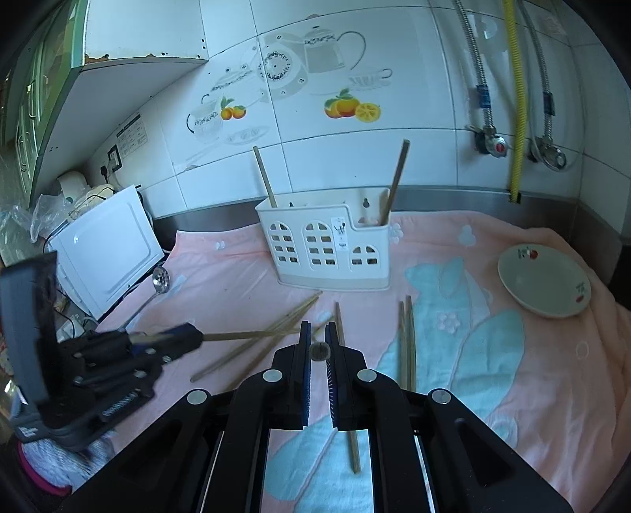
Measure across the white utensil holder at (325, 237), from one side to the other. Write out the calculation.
Physical span ≈ 15.6 cm
Edge pixels: (322, 190), (323, 289)
Span in the image = √((323 − 322)² + (289 − 190)²) = 99 px
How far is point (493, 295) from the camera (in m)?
0.295
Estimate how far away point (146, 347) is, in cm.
14.0
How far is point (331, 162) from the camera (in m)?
0.429
